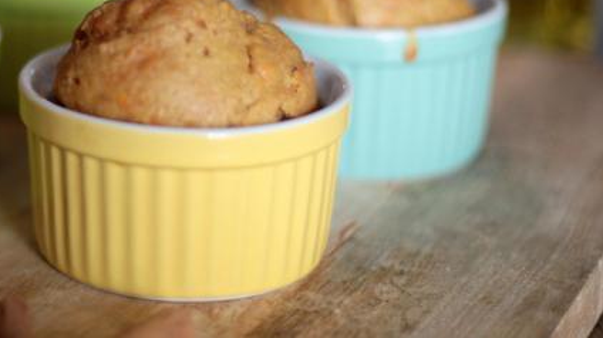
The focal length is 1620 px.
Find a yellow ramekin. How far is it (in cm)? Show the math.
Location: (182, 195)
Edge pixels: (31, 186), (333, 203)
Size in the image = sqrt((333 - 31)^2 + (203 - 186)^2) = 302 px
Physical size ≈ 8.4 cm
Depth = focal length * physical size / size in the image = 1620 * 8.4 / 302 = 45.1 cm
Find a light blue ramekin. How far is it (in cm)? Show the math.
Location: (411, 87)
Edge pixels: (246, 7), (494, 81)
Size in the image = sqrt((494 - 246)^2 + (81 - 7)^2) = 259 px
Physical size ≈ 8.6 cm
Depth = focal length * physical size / size in the image = 1620 * 8.6 / 259 = 53.8 cm
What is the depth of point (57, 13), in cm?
57.6
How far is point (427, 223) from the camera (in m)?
0.50
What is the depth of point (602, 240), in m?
0.49
